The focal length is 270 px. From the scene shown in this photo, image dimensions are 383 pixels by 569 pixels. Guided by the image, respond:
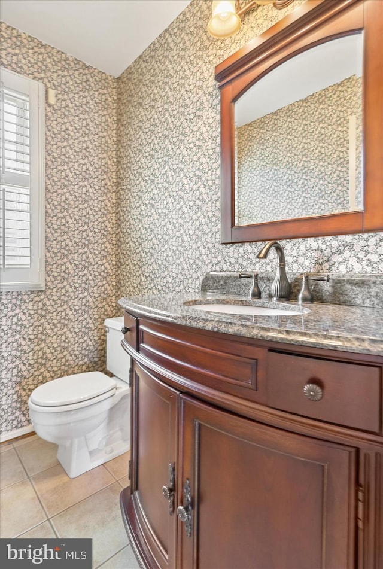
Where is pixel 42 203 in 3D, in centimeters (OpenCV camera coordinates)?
(-102, -55, 182)

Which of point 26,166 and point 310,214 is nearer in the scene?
point 310,214

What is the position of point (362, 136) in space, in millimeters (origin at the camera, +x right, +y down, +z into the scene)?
(596, -516, 932)

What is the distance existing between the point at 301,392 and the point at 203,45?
70.8 inches

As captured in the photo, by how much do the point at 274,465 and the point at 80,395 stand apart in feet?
3.86

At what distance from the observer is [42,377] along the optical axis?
74.2 inches

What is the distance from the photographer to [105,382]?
159 centimetres

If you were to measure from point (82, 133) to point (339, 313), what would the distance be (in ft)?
7.04

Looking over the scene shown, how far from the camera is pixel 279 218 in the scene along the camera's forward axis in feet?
3.80

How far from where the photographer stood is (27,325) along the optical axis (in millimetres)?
1813

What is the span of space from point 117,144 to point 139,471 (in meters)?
2.24

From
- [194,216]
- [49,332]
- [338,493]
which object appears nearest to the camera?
[338,493]

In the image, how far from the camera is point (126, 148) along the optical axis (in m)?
2.09

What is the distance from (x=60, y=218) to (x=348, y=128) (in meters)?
1.79

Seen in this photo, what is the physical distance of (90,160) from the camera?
2.06 m

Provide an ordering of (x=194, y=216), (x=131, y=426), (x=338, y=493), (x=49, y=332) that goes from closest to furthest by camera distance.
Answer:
1. (x=338, y=493)
2. (x=131, y=426)
3. (x=194, y=216)
4. (x=49, y=332)

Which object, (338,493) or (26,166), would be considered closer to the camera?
(338,493)

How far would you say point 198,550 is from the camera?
2.35 ft

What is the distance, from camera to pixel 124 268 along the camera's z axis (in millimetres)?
2125

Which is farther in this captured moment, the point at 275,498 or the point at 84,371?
the point at 84,371

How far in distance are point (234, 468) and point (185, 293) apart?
91cm

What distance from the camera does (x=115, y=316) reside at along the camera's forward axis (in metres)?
2.22

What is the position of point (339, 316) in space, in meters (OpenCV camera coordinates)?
(0.39, 0.08, 0.70)
